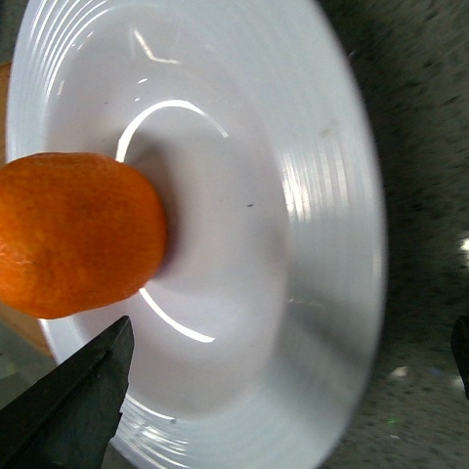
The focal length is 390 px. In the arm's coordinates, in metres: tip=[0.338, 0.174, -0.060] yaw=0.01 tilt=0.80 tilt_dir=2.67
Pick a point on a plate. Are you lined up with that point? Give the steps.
Plate: at (220, 158)
Going straight down, the gripper lands at: (310, 314)
Gap right in the picture ≈ -0.057 m
Gap up in the picture ≈ 0.043 m
Picture right, in the arm's axes = (cos(yaw), sin(yaw)) = (cos(0.01), sin(0.01)) = (1.000, 0.010)
Picture up, in the arm's axes = (-sin(yaw), cos(yaw)) = (-0.010, 1.000)
Move = gap right × picture right + gap up × picture up = -0.057 × (1.000, 0.010) + 0.043 × (-0.010, 1.000) = (-0.057, 0.042) m
Goal = tip + move = (0.338, 0.174) + (-0.057, 0.042) = (0.281, 0.216) m
Length of the move = √((-0.057)² + 0.042²) = 0.071 m
Lined up (within 0.02 m)? 0.071 ≥ 0.02, so no
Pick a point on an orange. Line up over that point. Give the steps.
Orange: at (68, 225)
Going straight down, the gripper lands at: (310, 314)
Gap right in the picture ≈ -0.086 m
Gap up in the picture ≈ 0.018 m
Picture right, in the arm's axes = (cos(yaw), sin(yaw)) = (cos(0.01), sin(0.01)) = (1.000, 0.010)
Picture up, in the arm's axes = (-sin(yaw), cos(yaw)) = (-0.010, 1.000)
Move = gap right × picture right + gap up × picture up = -0.086 × (1.000, 0.010) + 0.018 × (-0.010, 1.000) = (-0.086, 0.017) m
Goal = tip + move = (0.338, 0.174) + (-0.086, 0.017) = (0.252, 0.191) m
Length of the move = √((-0.086)² + 0.017²) = 0.088 m
Lined up already (within 0.02 m)? 0.088 ≥ 0.02, so no
